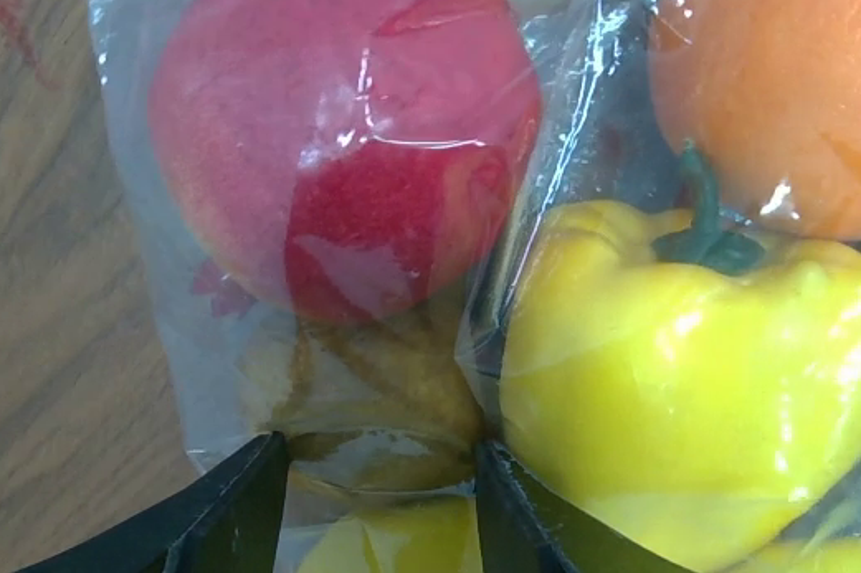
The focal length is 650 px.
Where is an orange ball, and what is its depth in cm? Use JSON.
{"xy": [792, 48], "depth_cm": 11.3}
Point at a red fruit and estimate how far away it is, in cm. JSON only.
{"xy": [344, 103], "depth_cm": 11.2}
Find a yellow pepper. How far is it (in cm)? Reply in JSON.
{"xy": [699, 370], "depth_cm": 11.3}
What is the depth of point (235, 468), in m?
0.12
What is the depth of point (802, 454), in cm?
11.3
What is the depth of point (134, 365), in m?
0.19
